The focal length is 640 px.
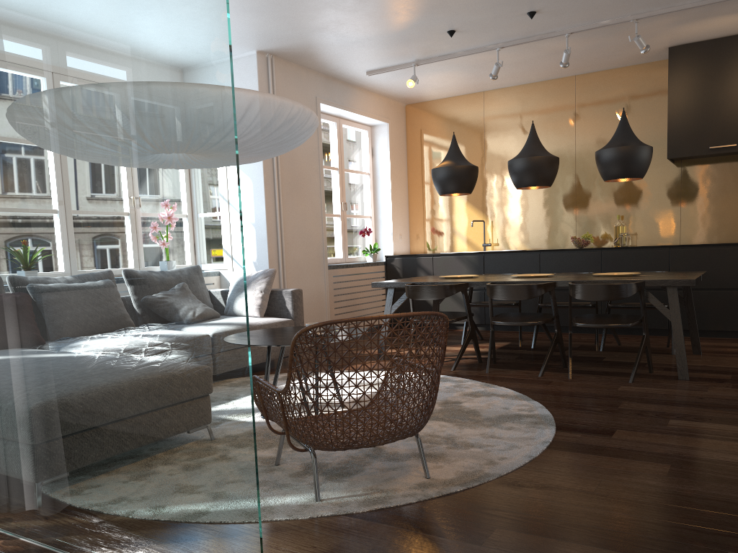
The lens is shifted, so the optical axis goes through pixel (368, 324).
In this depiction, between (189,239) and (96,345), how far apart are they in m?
0.51

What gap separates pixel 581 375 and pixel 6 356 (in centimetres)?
368

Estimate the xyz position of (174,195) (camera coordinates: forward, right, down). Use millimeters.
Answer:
(1634, -498, -331)

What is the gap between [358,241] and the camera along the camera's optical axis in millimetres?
54688

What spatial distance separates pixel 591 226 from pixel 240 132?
5.30 metres

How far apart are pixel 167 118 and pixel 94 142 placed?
0.30 m

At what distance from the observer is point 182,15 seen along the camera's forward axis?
1.55 m

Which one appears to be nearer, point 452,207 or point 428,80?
point 428,80

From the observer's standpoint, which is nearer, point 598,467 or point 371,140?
point 598,467

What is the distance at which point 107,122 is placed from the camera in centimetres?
173

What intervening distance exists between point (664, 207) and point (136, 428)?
6398mm

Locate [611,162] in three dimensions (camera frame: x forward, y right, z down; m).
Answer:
(4.75, 1.81, -1.21)

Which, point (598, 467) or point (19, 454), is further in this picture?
point (598, 467)

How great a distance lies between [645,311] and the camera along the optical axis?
440cm

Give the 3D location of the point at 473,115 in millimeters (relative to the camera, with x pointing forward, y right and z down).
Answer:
(7709, 1268, -2528)

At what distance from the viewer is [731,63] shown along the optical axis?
19.3 feet

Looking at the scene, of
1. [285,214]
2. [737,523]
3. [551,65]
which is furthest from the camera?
[551,65]

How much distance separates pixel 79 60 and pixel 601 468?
241cm

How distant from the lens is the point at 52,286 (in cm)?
195

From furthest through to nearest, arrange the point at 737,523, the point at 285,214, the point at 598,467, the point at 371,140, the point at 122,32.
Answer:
the point at 371,140, the point at 285,214, the point at 598,467, the point at 737,523, the point at 122,32

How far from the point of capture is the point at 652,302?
174 inches

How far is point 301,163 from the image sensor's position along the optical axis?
20.9 ft

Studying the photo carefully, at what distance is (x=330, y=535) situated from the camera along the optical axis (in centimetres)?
215
